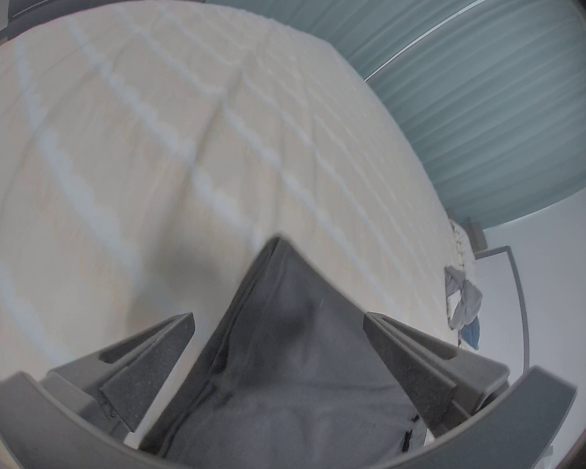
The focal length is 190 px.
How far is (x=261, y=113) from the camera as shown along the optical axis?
0.189m

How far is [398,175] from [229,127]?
1.557ft

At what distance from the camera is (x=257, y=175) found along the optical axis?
160mm

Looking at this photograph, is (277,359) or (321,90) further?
(321,90)

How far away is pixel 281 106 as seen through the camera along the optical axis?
0.216 m

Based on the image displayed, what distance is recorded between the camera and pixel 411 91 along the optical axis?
0.924 meters

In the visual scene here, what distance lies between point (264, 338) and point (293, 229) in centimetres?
9.5

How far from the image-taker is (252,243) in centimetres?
14.0

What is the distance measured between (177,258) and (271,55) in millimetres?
389

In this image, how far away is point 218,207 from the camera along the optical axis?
0.423 ft

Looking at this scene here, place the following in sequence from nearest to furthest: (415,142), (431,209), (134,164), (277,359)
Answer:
(134,164) < (277,359) < (431,209) < (415,142)

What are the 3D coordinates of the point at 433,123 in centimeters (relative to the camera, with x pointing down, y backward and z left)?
(-75.7, -99.5, -100.4)

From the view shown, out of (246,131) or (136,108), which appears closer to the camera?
(136,108)

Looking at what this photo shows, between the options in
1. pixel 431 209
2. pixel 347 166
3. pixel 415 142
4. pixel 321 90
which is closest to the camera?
pixel 347 166

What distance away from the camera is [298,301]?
147mm

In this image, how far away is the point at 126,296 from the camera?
77 millimetres

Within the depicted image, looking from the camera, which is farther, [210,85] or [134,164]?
[210,85]

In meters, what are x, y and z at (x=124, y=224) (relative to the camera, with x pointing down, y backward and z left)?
(-0.005, -0.084, 0.100)

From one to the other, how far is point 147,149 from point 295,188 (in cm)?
13.7

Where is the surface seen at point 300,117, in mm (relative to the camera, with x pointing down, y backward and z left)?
(-165, -235, -14)

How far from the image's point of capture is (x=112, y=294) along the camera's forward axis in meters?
0.072

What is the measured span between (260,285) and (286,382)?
3.13 inches

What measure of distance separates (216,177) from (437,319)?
60.3 cm
